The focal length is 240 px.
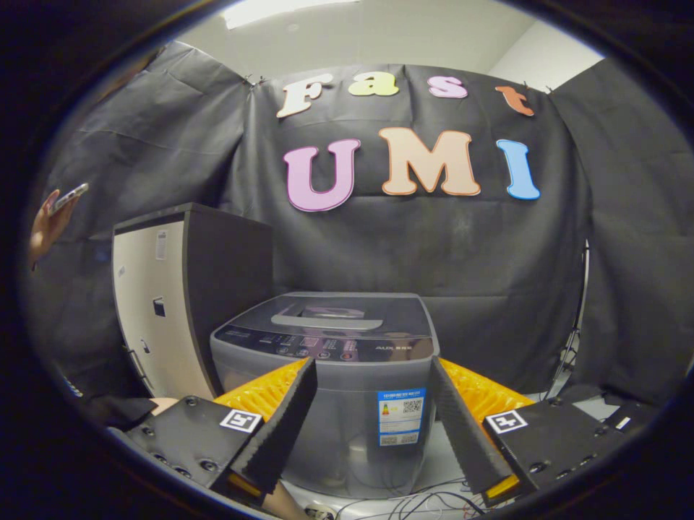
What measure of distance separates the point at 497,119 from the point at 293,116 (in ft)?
2.850

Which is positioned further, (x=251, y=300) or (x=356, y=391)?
(x=251, y=300)

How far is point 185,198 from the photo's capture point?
0.653m

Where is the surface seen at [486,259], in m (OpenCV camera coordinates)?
(0.457, -0.005, 0.687)

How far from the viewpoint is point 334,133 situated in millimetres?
782

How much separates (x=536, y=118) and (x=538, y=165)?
0.364 m

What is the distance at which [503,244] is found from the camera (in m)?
0.676

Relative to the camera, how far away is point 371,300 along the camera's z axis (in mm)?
558

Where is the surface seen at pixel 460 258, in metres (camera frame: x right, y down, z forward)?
(0.363, -0.007, 0.703)

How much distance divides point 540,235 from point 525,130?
1.851 feet

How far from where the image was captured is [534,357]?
66.1 cm

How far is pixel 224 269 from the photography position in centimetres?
41.7

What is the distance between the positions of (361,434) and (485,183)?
0.874m

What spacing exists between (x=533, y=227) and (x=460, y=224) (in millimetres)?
299

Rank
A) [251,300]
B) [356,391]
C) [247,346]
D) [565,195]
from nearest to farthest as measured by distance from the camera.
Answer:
[356,391], [247,346], [251,300], [565,195]

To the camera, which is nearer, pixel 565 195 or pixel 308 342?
pixel 308 342

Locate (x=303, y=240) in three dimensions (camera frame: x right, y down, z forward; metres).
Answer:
(-0.158, -0.079, 0.841)

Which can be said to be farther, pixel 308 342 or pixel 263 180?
pixel 263 180

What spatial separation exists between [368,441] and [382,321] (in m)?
0.252

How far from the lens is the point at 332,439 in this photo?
0.266m

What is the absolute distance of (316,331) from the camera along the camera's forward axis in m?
0.377

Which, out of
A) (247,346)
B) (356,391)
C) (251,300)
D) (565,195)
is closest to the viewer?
(356,391)

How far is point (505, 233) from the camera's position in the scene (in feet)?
2.215
